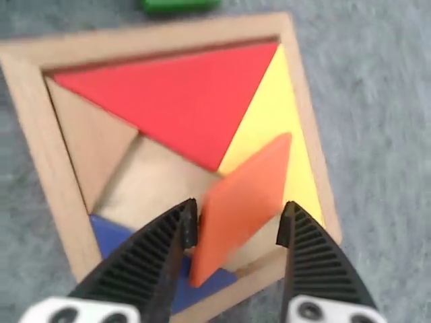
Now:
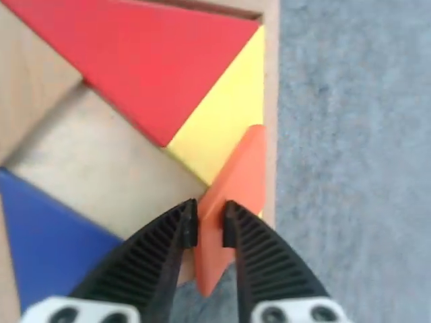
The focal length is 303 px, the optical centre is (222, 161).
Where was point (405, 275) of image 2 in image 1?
out of view
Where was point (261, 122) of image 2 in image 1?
[298, 130]
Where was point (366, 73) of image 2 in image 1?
[401, 57]
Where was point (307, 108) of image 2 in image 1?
[344, 107]
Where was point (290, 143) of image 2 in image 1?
[333, 144]
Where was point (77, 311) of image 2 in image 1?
on the gripper
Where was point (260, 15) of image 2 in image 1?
[277, 36]
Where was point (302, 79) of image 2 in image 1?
[332, 81]
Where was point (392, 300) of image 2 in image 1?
out of view
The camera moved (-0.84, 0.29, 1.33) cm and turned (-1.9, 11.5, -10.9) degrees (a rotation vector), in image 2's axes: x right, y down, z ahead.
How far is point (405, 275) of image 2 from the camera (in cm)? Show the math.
Match in image 1: out of view, so can't triangulate
Estimated depth ≈ 28.2 cm
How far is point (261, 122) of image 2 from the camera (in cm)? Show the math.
Match in image 1: (298, 130)
Lens distortion: small
Corrected for the turn = (298, 130) rotated by (1.9, -11.5, 10.9) degrees = (241, 130)
Parallax in x = 241 - 261 = -20 px
Pixels from centre = 241 - 222 = 19 px
Depth = (focal length * move right - pixels from centre * move ahead) / parallax = (303 * (-0.84) - 19 * 1.33) / (-20) = (-254.52 - 25.27) / (-20) = -279.79 / (-20) = 14.0 cm
